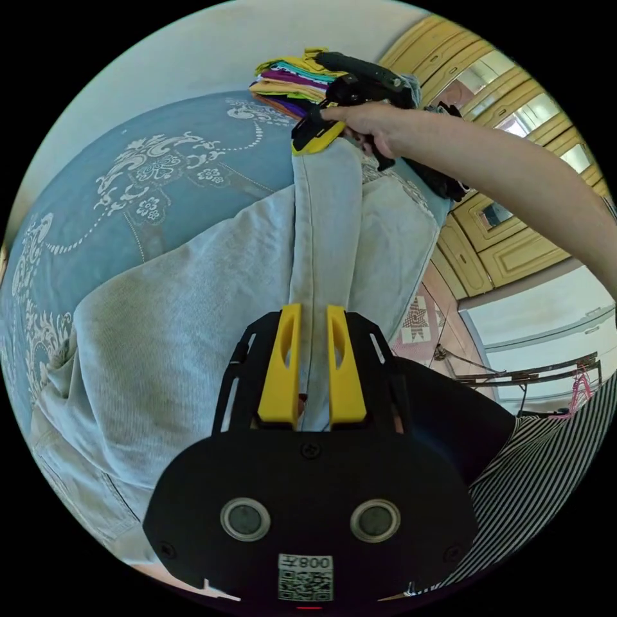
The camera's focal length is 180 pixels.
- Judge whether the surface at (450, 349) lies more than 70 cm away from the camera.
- yes
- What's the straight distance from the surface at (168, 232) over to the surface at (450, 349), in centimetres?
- about 202.0 cm
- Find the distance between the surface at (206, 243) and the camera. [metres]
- about 0.210 m
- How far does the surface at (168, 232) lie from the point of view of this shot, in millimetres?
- about 216 mm
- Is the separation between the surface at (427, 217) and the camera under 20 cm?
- no
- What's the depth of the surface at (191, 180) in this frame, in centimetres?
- about 24.7 cm
